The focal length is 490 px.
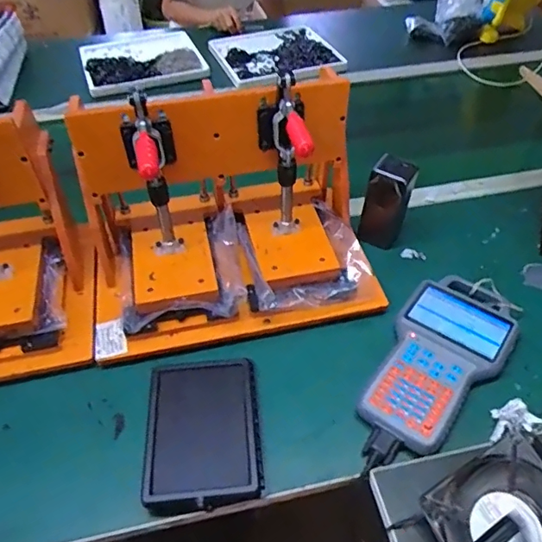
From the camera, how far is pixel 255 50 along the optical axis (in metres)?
1.24

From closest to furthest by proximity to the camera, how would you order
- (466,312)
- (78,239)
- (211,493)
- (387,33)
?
(211,493), (466,312), (78,239), (387,33)

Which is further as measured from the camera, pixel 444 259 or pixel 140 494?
pixel 444 259

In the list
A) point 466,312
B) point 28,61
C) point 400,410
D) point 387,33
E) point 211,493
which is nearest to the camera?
point 211,493

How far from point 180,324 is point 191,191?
0.716ft

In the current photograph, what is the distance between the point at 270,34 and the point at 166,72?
0.31 meters

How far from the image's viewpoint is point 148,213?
728 millimetres

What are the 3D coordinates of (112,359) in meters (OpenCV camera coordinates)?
(-0.197, 0.110, 0.608)

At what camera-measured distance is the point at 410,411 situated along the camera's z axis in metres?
0.54

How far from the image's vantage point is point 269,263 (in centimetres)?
65.7

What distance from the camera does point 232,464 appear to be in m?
0.50

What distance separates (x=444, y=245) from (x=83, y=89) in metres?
0.94

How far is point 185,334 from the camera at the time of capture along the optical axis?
0.62 m

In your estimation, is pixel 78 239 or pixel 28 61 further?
pixel 28 61

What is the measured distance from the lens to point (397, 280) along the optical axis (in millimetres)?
725

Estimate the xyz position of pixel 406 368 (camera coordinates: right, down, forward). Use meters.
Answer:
(0.159, 0.115, 0.575)

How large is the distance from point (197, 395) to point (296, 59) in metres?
0.90

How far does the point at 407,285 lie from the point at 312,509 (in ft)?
1.09

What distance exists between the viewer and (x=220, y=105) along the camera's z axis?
0.57 meters

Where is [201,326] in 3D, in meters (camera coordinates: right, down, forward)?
(-0.089, 0.071, 0.628)

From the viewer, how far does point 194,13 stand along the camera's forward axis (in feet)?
4.96

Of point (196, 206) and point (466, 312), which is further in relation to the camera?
point (196, 206)

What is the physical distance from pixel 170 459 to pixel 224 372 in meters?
0.12
